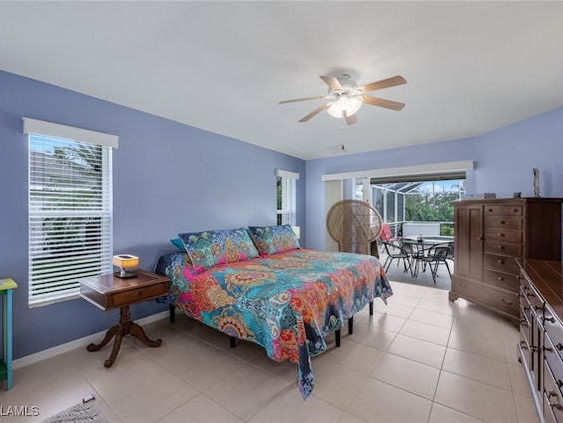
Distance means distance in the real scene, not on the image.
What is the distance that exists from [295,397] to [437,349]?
1.48 m

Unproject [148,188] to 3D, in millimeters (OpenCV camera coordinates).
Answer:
(-1548, -271, 3152)

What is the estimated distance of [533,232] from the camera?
2755 millimetres

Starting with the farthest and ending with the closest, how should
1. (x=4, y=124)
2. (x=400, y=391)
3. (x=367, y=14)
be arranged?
(x=4, y=124), (x=400, y=391), (x=367, y=14)

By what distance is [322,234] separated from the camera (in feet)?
18.4

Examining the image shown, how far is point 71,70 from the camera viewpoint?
2.25 meters

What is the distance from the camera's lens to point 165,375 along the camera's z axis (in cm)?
216

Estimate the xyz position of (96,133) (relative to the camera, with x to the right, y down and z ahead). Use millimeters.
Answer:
(-1837, -774, 2708)

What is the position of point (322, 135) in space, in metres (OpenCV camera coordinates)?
(0.63, -1.15, 4.05)

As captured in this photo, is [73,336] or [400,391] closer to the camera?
[400,391]

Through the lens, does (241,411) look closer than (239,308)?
Yes

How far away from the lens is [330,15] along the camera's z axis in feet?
5.12

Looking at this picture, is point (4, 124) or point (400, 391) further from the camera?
point (4, 124)

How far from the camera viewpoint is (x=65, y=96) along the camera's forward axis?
2577mm

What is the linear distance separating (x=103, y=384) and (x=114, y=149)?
7.14ft

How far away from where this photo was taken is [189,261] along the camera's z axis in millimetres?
2971

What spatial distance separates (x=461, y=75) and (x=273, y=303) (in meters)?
2.43

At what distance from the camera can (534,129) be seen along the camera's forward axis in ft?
10.4

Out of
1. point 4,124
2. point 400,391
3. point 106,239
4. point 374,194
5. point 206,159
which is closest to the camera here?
point 400,391

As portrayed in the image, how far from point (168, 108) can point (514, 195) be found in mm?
4134

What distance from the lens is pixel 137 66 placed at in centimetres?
218

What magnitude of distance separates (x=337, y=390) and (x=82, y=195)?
2890mm

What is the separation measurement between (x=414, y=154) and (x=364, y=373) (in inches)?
143
